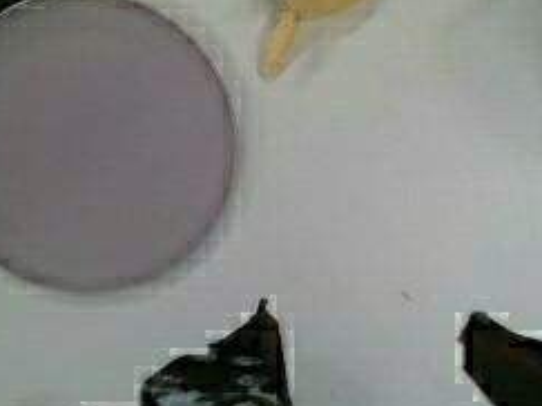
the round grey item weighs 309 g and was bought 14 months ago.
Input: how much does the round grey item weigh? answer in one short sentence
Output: it weighs 309 g.
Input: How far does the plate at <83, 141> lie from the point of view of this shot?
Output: about 546 millimeters
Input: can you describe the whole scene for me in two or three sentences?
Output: the camera looks down at a pale, mostly empty surface with a big grey disc cut off at the left edge. part of a yellow object with a narrow end pokes in at the top. two dark gripper tips show along the bottom.
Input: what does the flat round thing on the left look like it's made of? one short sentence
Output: it looks like smooth plastic or maybe ceramic.
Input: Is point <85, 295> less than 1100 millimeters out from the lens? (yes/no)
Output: yes
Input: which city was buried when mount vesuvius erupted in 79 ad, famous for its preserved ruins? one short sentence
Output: it was pompeii.
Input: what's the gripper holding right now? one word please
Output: nothing
